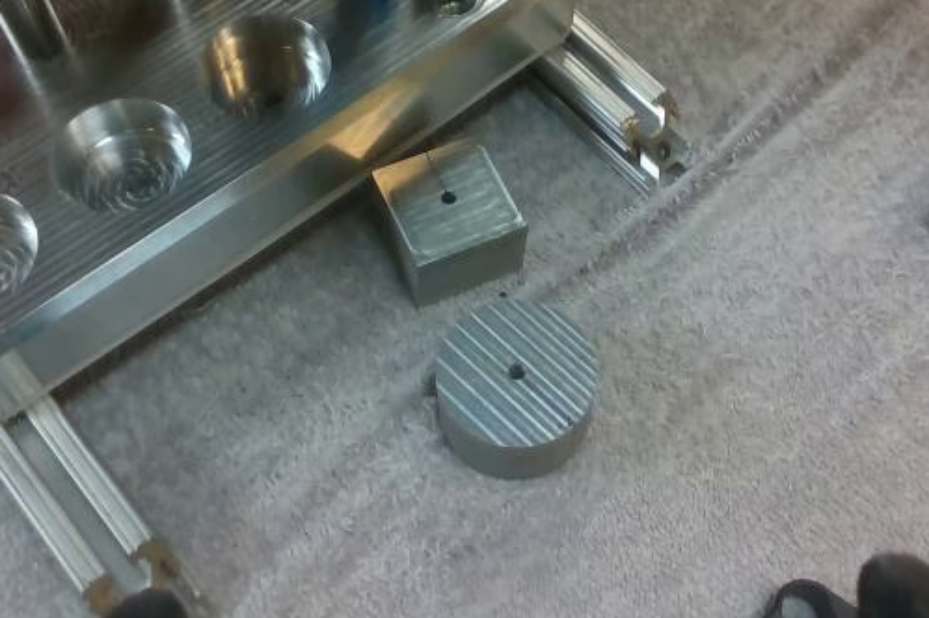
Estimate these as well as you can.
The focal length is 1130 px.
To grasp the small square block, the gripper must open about 42 mm.
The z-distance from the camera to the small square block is 364 mm.
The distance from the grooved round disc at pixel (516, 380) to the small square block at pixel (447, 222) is 59 mm.
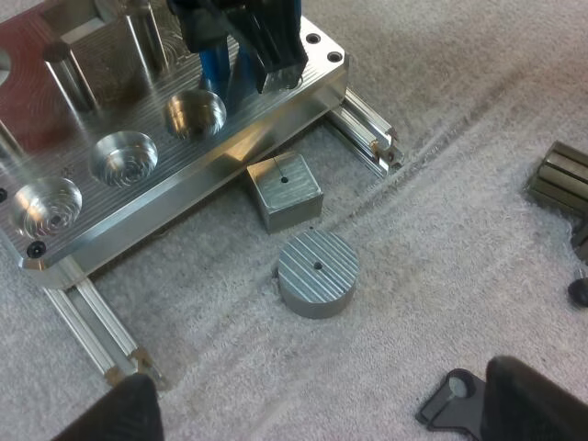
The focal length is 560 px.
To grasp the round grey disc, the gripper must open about 50 mm.
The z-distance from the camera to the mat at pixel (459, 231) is 386 mm.
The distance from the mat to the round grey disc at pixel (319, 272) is 111 mm.
